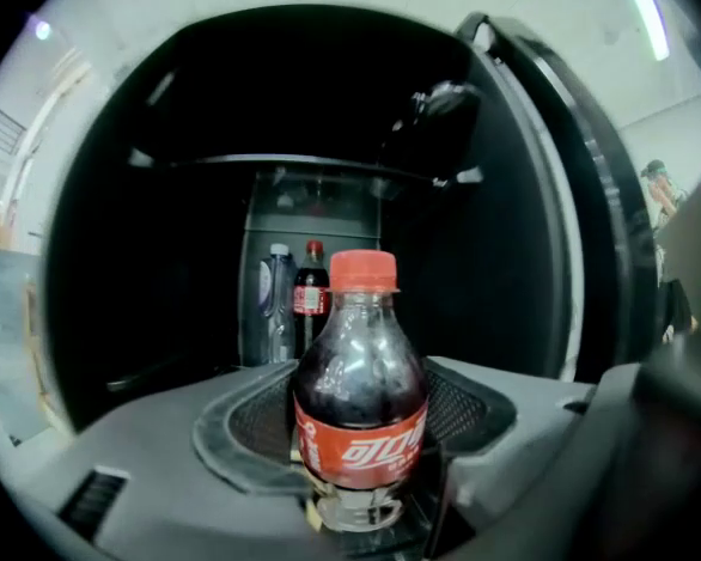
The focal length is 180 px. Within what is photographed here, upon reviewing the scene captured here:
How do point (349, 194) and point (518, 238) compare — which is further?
point (349, 194)

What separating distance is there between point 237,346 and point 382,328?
0.350 m

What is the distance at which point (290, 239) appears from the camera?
35.0 centimetres

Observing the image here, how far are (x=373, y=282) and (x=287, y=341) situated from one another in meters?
0.269

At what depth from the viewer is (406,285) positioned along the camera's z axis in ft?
0.883

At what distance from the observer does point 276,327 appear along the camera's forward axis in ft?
0.946

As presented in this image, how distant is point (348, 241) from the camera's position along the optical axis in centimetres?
36.8

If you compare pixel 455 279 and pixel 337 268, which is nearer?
pixel 337 268

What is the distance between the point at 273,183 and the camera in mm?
349

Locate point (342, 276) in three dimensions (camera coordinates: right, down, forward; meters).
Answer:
(-0.003, -0.001, 0.075)

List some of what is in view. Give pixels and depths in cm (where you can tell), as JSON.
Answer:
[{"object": "clear bottle", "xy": [275, 302]}, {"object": "small cola bottle", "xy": [359, 390], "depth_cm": 6.1}]

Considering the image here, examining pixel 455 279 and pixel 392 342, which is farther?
pixel 455 279

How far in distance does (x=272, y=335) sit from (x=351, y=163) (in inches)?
10.97

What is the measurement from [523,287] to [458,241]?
0.259ft

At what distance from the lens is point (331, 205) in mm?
367

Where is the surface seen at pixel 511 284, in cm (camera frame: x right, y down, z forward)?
(12.2, 0.4, 10.9)

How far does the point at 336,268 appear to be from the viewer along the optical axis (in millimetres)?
78

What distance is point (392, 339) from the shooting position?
0.073m
